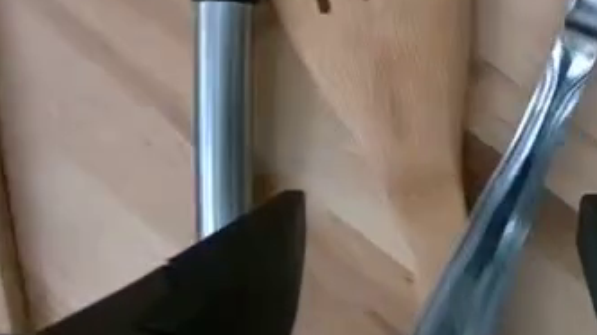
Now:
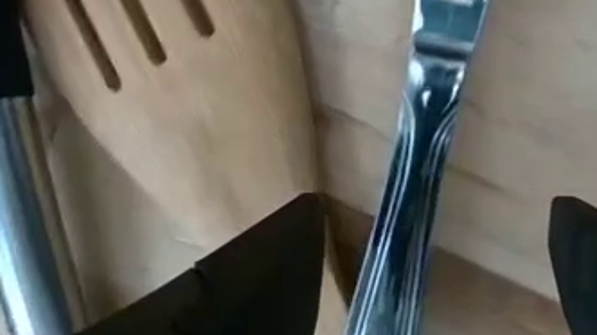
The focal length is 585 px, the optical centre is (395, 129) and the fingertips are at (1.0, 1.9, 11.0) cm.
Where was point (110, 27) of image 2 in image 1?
out of view
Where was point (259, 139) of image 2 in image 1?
[428, 73]
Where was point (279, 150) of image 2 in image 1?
[442, 82]
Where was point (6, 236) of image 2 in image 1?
[213, 113]
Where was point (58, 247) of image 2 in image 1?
[248, 131]
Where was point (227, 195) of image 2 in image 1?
[392, 111]
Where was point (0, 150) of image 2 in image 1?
[225, 43]
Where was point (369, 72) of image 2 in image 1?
[520, 40]
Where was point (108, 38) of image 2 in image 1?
out of view
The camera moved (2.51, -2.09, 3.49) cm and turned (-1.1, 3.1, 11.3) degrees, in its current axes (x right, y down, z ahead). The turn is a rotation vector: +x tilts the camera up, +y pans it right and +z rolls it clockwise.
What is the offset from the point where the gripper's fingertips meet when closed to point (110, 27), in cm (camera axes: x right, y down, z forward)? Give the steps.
Match in image 1: out of view, so can't triangulate
Depth by eye ~ 12.1 cm
Right of the camera = (x - centre x) * depth / focal length = (110 - 395) * 12.1 / 585 = -5.9 cm
Down from the camera = (y - centre y) * depth / focal length = (27 - 129) * 12.1 / 585 = -2.1 cm
Offset = (right, down, depth) - fingertips = (-5.9, -2.1, 12.1) - (1.0, 1.9, 11.0) = (-6.9, -4.0, 1.1) cm
Would closing now pinch that exact spot? no
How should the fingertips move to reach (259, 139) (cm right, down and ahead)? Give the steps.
Match in image 1: (428, 73)
Lens distortion: small
Corrected for the turn = (428, 73) rotated by (1.1, -3.1, -11.3) degrees = (384, 60)
Shift in x = 384 - 259 = 125 px
Pixels from centre = 384 - 395 = -11 px
Depth = (focal length * move right - pixels from centre * move ahead) / shift = (585 * 2.51 - (-11) * 3.49) / 125 = (1468.35 - (-38.39)) / 125 = 1506.74 / 125 = 12.1 cm
Right of the camera = (x - centre x) * depth / focal length = (259 - 395) * 12.1 / 585 = -2.8 cm
Down from the camera = (y - centre y) * depth / focal length = (139 - 129) * 12.1 / 585 = 0.2 cm
Offset = (right, down, depth) - fingertips = (-2.8, 0.2, 12.1) - (1.0, 1.9, 11.0) = (-3.8, -1.7, 1.1) cm
Would closing now pinch that exact spot? no
